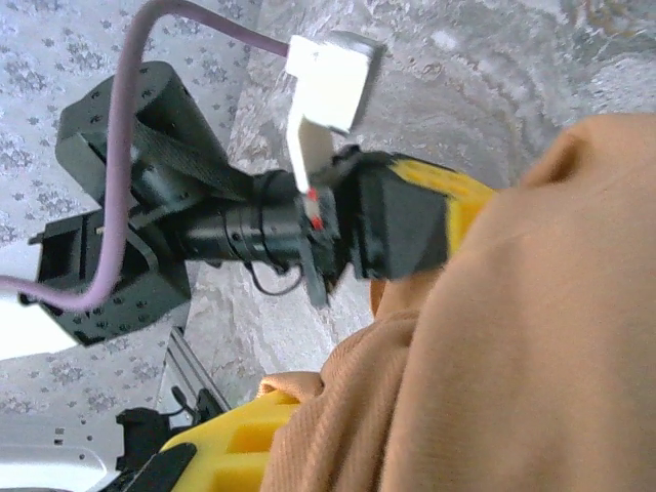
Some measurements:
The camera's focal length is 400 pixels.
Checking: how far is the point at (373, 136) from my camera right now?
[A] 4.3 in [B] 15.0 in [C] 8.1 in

[B]

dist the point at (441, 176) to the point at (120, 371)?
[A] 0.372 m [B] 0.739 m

[B]

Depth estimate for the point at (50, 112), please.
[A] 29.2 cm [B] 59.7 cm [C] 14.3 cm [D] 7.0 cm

[B]

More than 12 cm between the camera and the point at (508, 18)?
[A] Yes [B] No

[A]

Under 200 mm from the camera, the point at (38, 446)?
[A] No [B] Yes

[A]

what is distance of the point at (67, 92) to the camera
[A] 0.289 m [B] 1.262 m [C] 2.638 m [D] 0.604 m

[D]

